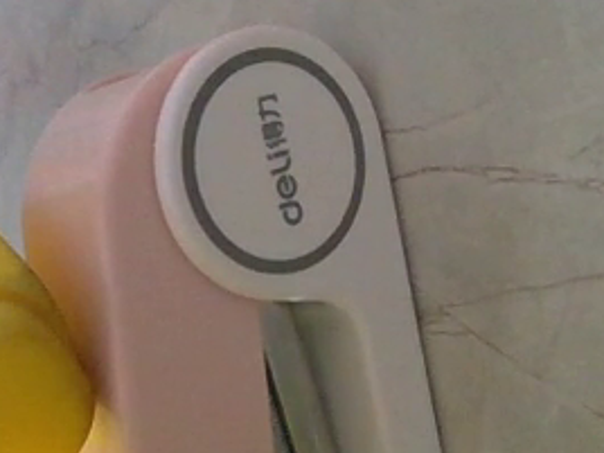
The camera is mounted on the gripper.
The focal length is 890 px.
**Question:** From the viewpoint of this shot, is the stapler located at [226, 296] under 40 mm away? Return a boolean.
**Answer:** false

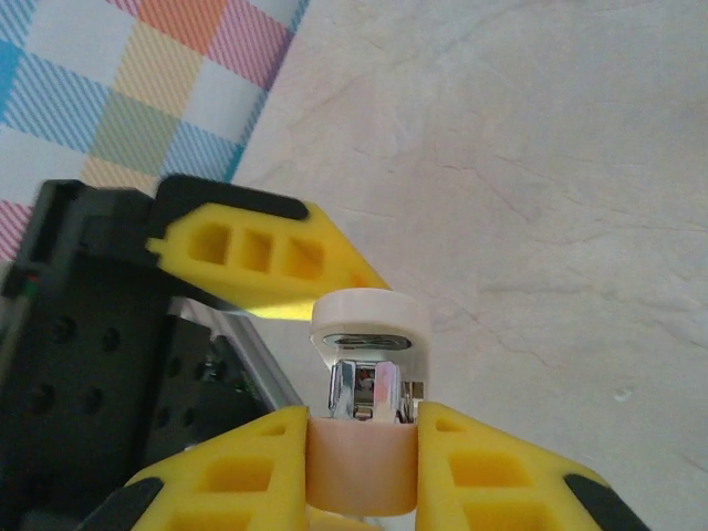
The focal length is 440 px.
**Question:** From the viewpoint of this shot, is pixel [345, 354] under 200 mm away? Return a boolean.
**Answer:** true

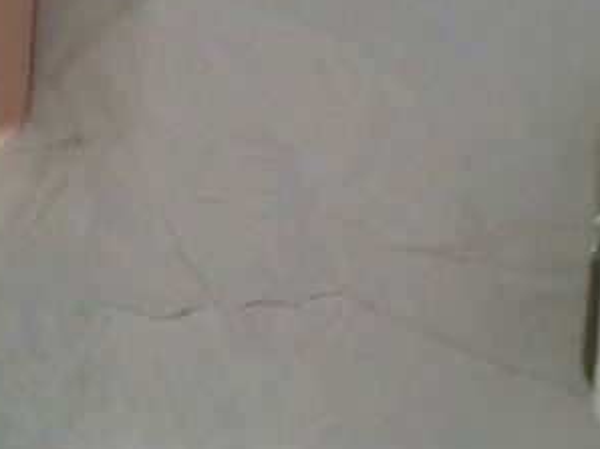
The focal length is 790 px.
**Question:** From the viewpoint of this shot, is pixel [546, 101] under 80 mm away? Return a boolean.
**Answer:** false

